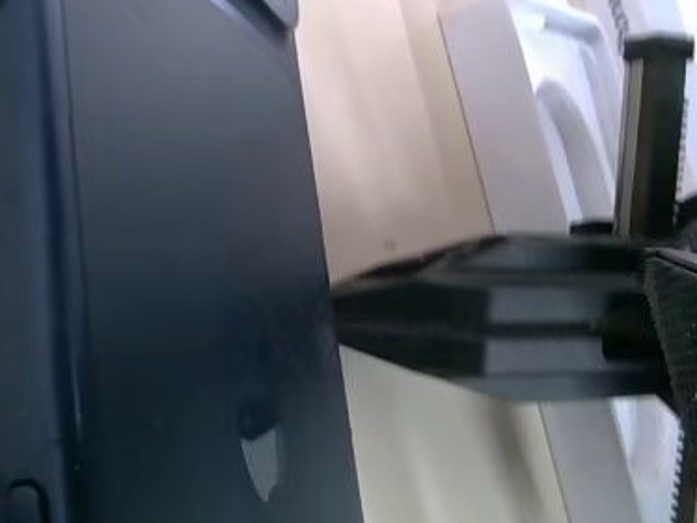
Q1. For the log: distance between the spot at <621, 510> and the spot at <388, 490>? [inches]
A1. ~3.6 inches

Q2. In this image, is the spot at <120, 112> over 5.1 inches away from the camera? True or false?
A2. false

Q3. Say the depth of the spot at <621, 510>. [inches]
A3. ~8.3 inches

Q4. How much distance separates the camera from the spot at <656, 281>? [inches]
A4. ~4.1 inches

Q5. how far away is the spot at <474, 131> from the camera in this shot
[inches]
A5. ~8.8 inches

